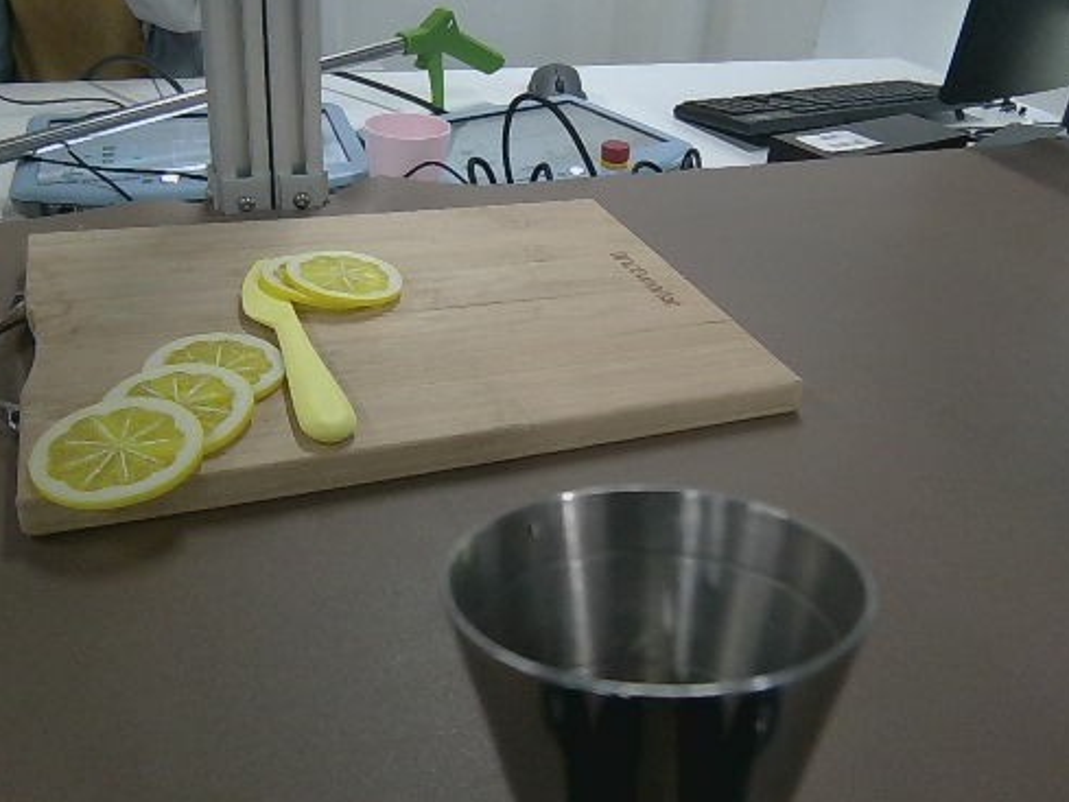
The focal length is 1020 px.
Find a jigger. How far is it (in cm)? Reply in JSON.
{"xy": [661, 639], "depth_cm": 13.4}
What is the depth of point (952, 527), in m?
0.41
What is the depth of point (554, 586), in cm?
13.3
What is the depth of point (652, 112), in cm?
127.2
